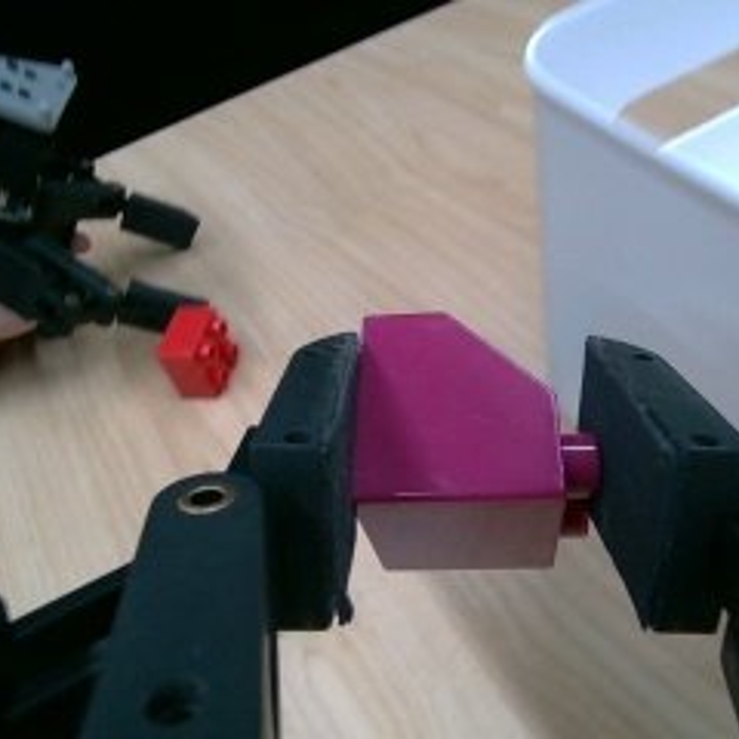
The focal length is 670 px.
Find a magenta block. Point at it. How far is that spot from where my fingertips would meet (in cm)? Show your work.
Where the fingertips would meet: pixel (470, 408), depth ~ 11.2 cm
Magenta block: pixel (454, 448), depth ~ 9.7 cm
Ahead = object depth - fingertip depth = 9.7 - 11.2 = -1.5 cm
Right of the fingertips ~ -0.3 cm
Down from the fingertips ~ 0.5 cm
Total distance = sqrt(ahead**2 + right**2 + down**2) = sqrt((-1.5)**2 + (-0.3)**2 + 0.5**2) = 1.6 cm
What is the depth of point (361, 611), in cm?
23.7
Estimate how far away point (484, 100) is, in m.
0.469
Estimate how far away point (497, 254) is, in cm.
35.6
